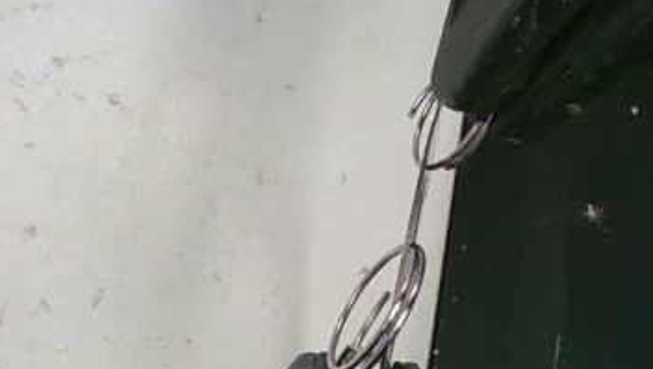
[request] So is the point at <607, 69> further from the camera than 20 centimetres, would you say? Reply YES or NO.
[reply] NO
[request] So is the point at <598, 297> further from the camera than 24 centimetres, would you say? Reply YES or NO.
[reply] YES
[request] So is the point at <13, 243> further from the camera than 90 centimetres, would you say? Reply YES or NO.
[reply] NO
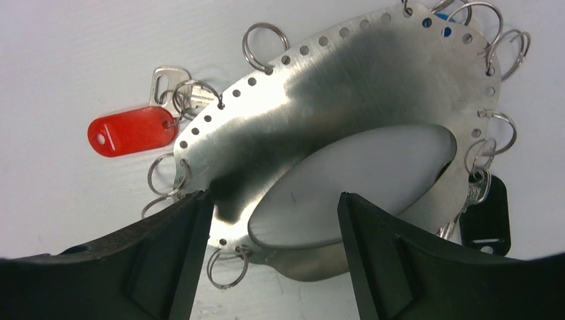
[request] So is the black tag at <490, 217> further from the camera than 9 centimetres, would you say? Reply YES or NO.
[reply] YES
[request] So is the point at <108, 288> further from the camera than 3 centimetres, would you say? Reply YES or NO.
[reply] YES
[request] So is the point at <276, 170> further from the camera than 10 centimetres, would you say? Reply YES or NO.
[reply] YES
